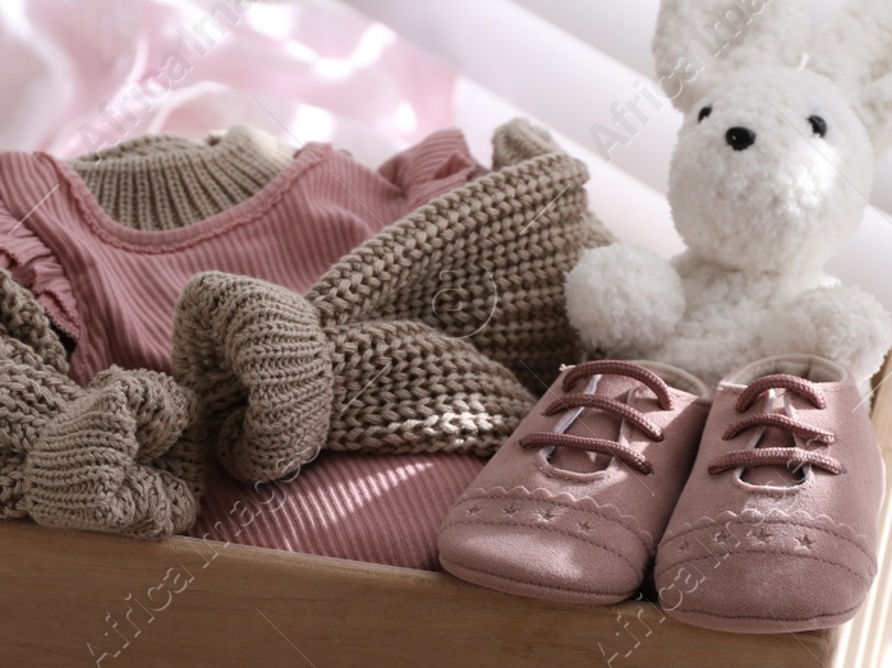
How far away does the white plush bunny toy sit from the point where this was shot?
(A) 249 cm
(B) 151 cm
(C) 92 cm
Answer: C
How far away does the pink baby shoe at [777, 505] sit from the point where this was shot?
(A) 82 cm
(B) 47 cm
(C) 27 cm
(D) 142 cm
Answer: A
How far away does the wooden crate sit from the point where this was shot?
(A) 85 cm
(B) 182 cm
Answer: A
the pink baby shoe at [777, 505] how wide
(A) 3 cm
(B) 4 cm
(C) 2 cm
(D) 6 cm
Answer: D
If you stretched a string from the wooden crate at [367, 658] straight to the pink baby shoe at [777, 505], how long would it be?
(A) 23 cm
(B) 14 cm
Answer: B
